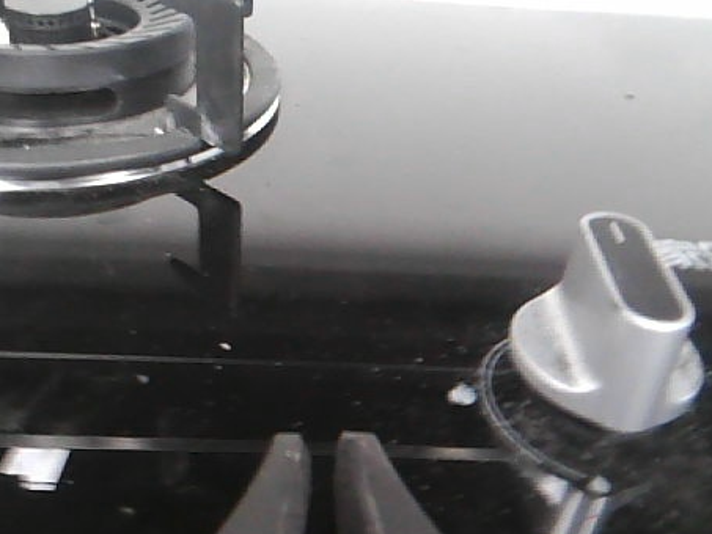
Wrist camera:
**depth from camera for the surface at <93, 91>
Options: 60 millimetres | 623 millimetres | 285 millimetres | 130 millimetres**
285 millimetres

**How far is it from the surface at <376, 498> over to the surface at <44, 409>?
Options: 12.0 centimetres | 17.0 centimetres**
12.0 centimetres

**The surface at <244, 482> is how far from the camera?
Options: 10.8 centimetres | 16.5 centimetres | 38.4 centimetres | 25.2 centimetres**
16.5 centimetres

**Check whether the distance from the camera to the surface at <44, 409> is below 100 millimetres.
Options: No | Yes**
No

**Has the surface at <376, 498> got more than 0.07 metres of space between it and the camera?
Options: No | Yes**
Yes

